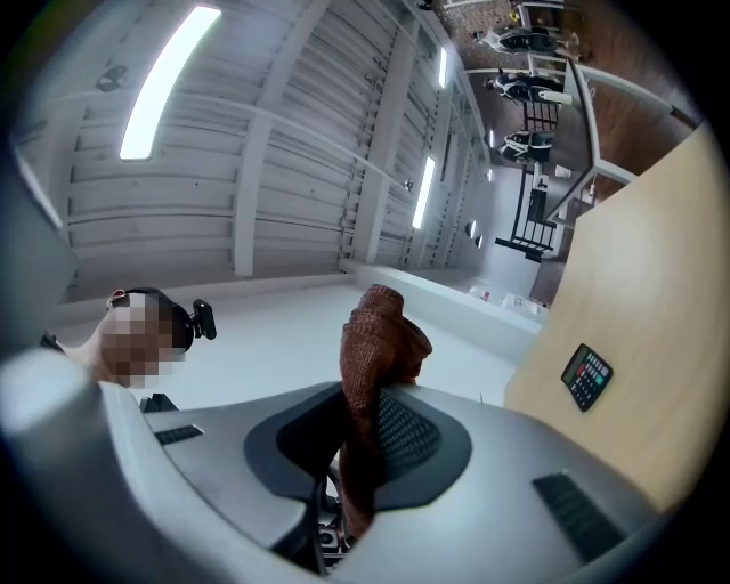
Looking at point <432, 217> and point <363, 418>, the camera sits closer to point <363, 418>.
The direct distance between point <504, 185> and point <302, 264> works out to 20.5 feet.
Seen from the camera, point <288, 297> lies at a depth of 4.8 feet.
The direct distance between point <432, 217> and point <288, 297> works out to 12.4 feet.
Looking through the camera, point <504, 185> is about 13.1 feet away.
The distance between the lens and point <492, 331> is 4.1 feet.
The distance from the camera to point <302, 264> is 6.7 feet.
